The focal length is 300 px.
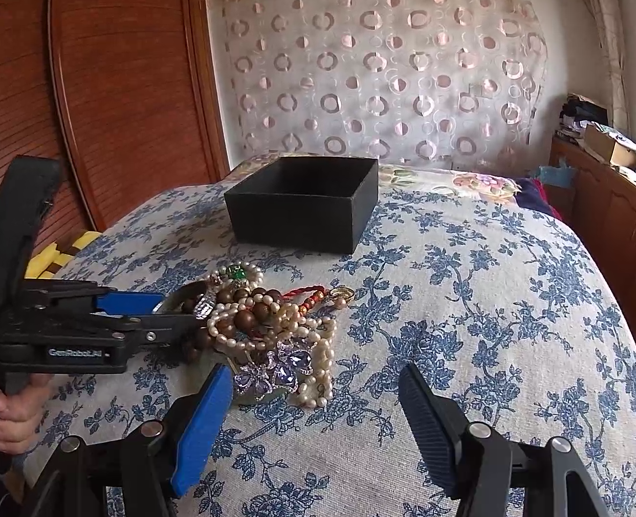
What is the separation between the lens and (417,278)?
24.1 cm

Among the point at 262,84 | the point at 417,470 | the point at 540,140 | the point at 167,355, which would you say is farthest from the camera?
the point at 262,84

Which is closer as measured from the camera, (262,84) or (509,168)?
(509,168)

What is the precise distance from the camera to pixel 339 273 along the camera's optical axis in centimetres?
25.5

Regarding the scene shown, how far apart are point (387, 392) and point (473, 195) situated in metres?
1.150

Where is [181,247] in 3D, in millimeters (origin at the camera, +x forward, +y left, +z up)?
(322, 157, 16)

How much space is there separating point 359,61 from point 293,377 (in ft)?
6.983

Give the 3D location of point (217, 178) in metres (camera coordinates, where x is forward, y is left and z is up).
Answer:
(1.459, 0.513, 0.423)

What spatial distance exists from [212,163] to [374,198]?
4.257 ft

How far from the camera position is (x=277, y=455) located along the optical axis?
0.426ft

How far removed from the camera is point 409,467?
0.386ft

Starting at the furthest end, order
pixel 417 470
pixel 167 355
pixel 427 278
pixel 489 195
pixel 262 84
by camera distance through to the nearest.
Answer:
1. pixel 262 84
2. pixel 489 195
3. pixel 427 278
4. pixel 167 355
5. pixel 417 470

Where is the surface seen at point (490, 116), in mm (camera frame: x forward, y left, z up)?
(1636, -1148, 995)

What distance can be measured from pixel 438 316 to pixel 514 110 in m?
2.104

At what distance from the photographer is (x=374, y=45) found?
1628mm

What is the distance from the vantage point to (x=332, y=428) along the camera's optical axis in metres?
0.142

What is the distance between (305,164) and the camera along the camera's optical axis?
0.366 metres

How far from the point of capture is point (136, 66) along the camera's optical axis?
81.8 cm

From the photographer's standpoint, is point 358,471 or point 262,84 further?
point 262,84

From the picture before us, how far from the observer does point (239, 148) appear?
2.317 m

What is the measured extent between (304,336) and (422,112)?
2075mm

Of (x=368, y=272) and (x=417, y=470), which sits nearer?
(x=417, y=470)

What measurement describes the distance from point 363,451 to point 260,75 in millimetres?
2379
